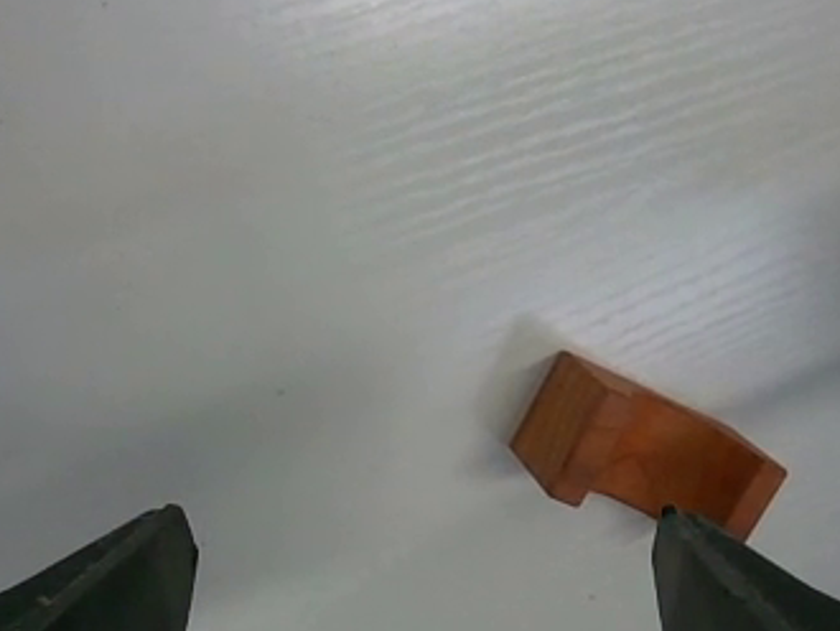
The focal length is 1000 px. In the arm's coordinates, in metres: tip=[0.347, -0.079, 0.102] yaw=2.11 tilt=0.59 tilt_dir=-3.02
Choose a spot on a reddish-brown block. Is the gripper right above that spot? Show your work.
Reddish-brown block: pixel (602, 433)
Where the gripper would land: (327, 361)
Error right in the picture ~ 0.058 m
Error up in the picture ~ -0.015 m
Picture right, in the arm's axes = (cos(yaw), sin(yaw)) = (cos(2.11), sin(2.11)) = (-0.513, 0.858)
Picture up, in the arm's axes = (-sin(yaw), cos(yaw)) = (-0.858, -0.513)
Move = error right * picture right + error up * picture up = 0.058 * (-0.513, 0.858) + (-0.015) * (-0.858, -0.513) = (-0.017, 0.057) m
Target = tip + move = (0.347, -0.079) + (-0.017, 0.057) = (0.330, -0.022) m
Length of the move = sqrt((-0.017)**2 + 0.057**2) = 0.059 m
Lined up (within 0.02 m)? 0.059 >= 0.02, so no
